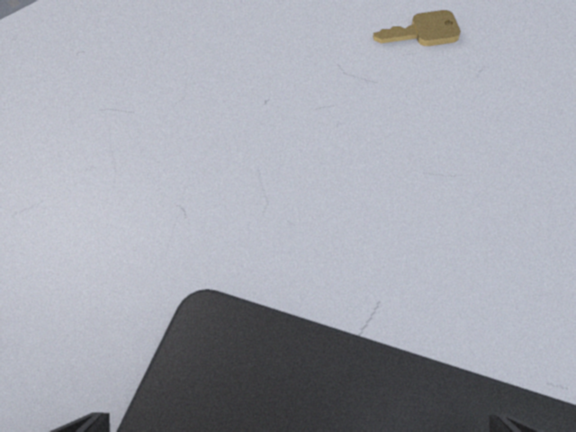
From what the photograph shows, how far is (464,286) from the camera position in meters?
0.20

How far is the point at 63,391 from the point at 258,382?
6.9 centimetres

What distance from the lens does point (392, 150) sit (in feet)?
0.76

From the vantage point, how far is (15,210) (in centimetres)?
22.9

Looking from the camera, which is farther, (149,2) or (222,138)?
(149,2)

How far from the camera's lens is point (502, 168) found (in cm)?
22.2

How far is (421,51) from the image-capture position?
0.26 meters

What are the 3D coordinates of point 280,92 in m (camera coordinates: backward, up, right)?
(-0.254, 0.058, -0.004)

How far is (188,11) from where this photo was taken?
290 mm

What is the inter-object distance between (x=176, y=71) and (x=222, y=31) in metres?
0.04

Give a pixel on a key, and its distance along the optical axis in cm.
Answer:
(424, 30), 26.4 cm

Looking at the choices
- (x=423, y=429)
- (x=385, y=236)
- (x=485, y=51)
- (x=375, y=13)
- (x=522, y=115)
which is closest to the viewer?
(x=423, y=429)

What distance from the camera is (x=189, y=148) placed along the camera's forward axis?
0.24 metres

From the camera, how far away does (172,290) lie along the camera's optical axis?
0.20 m

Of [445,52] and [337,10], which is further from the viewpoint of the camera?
[337,10]

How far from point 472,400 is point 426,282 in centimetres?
4.5

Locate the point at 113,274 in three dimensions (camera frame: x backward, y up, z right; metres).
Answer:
(-0.210, -0.022, -0.067)

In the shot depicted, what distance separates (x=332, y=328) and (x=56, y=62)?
7.80 inches
